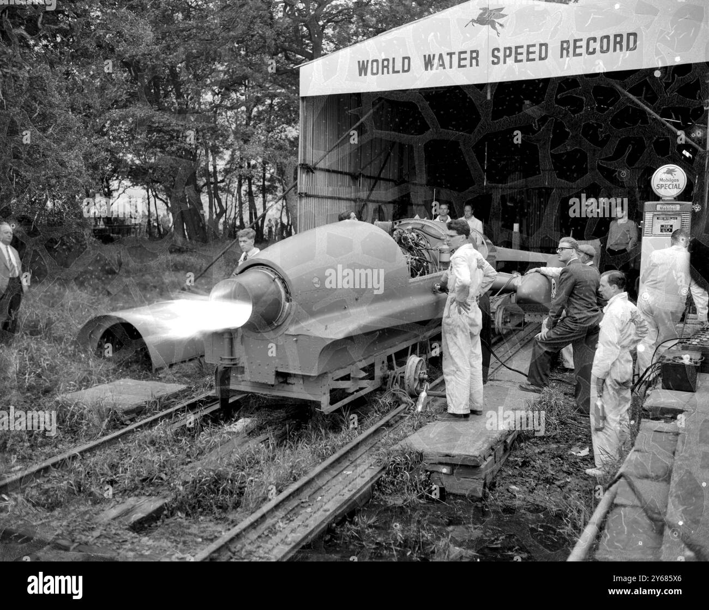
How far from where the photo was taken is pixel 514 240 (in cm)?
1792

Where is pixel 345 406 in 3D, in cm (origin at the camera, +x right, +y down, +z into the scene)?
(-10, 113, 696)

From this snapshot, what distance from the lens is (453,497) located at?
203 inches

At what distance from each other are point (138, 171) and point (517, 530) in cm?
1387

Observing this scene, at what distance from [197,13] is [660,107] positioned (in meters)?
11.0

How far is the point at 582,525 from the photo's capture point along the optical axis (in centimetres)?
452

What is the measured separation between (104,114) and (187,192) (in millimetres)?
4941

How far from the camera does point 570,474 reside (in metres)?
5.61

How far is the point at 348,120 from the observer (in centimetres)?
1386

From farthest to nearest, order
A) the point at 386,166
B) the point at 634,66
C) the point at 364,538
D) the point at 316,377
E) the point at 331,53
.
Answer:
1. the point at 386,166
2. the point at 331,53
3. the point at 634,66
4. the point at 316,377
5. the point at 364,538

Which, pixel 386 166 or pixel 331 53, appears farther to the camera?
pixel 386 166

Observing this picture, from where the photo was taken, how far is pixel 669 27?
30.2 feet

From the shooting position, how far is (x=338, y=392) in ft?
22.4

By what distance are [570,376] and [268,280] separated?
15.9 feet

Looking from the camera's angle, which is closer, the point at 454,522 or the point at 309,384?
the point at 454,522

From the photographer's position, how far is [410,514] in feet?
15.9

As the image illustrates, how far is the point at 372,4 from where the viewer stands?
1670 centimetres

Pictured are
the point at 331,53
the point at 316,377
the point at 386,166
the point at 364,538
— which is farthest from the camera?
the point at 386,166

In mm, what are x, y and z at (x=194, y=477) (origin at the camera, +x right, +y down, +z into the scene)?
(-1237, 1333, 4836)

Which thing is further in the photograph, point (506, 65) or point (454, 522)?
point (506, 65)

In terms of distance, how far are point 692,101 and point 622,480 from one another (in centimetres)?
1154

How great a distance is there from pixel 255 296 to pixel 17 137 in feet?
21.1

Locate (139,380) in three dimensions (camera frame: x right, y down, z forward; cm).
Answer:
(-261, 92, 759)
